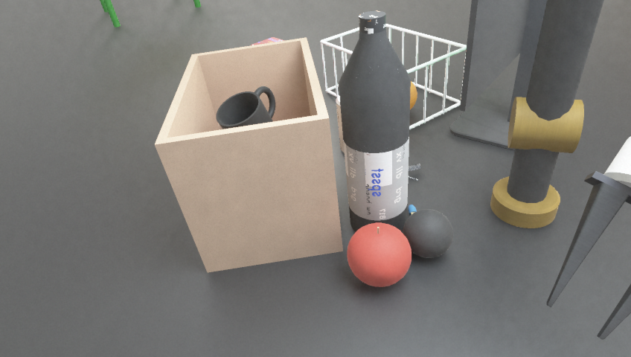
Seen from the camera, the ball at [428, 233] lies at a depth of 525 mm.
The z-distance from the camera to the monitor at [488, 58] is 597 mm.
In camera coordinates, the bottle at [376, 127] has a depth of 489 mm.
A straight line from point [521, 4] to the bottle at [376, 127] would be 366 mm long.
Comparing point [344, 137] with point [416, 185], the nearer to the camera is point [344, 137].
